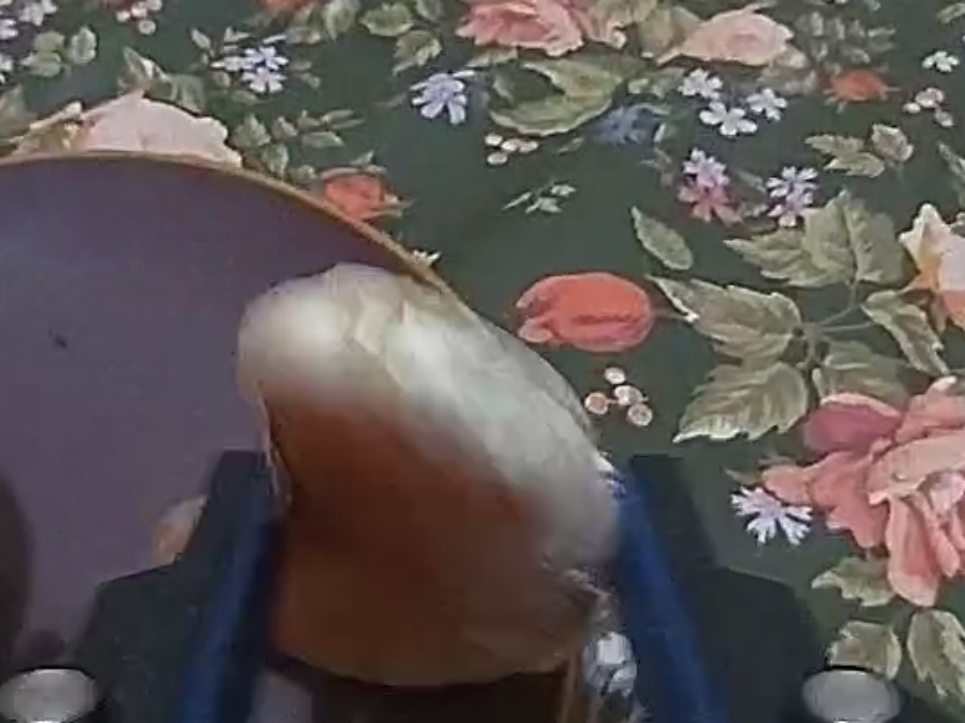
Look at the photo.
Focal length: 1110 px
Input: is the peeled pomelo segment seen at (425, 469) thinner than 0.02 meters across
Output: No.
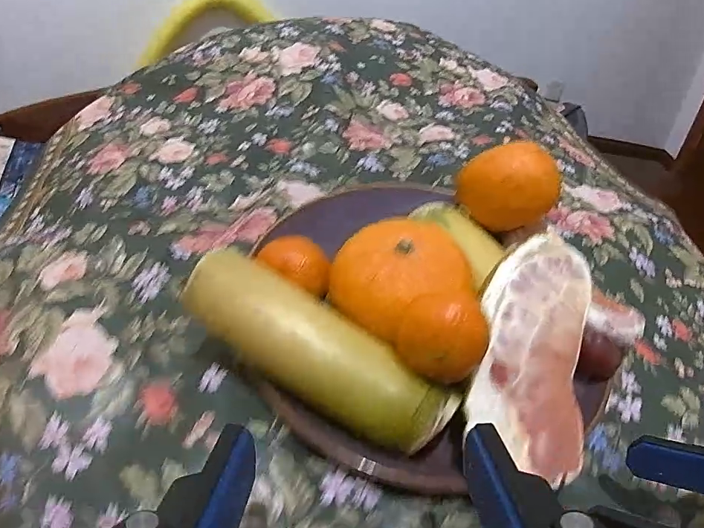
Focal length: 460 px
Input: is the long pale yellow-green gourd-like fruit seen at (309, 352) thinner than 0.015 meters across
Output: No.
